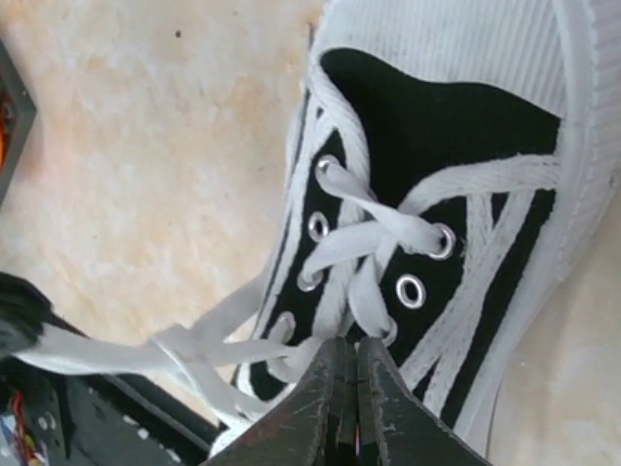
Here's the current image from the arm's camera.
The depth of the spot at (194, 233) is 0.318 meters.
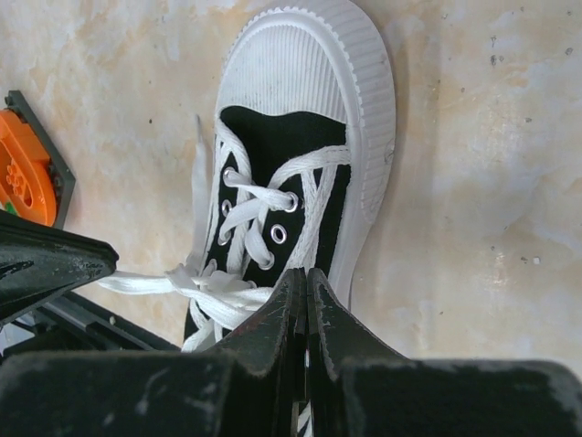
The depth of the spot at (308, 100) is 0.156 meters.
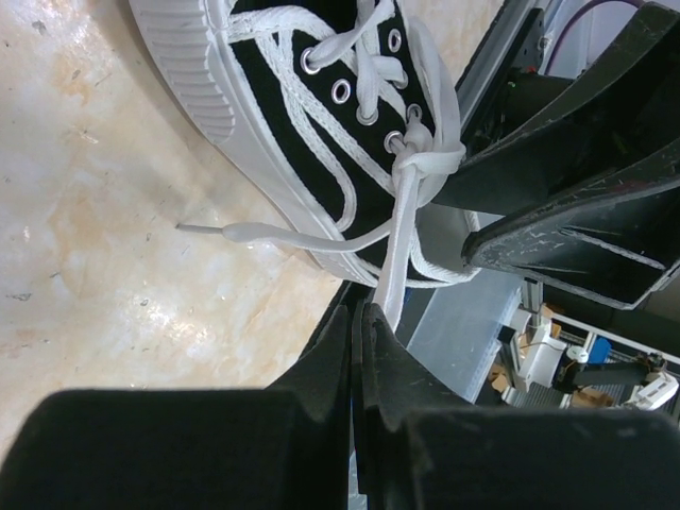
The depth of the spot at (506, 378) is 1.053 meters.
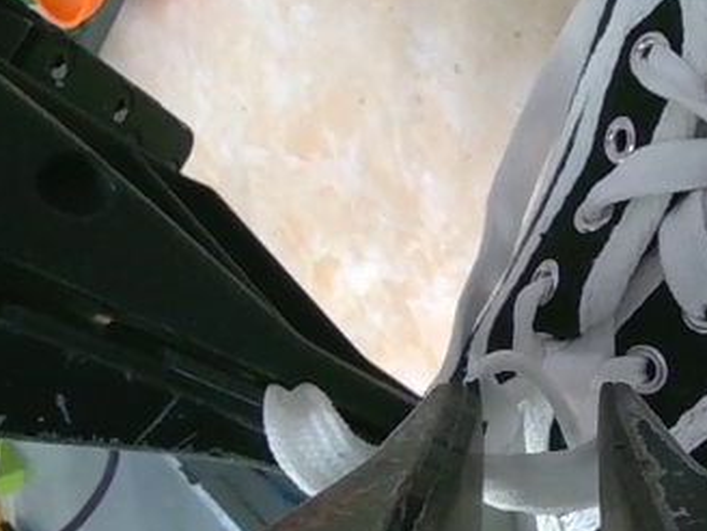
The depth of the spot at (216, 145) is 0.419 meters.
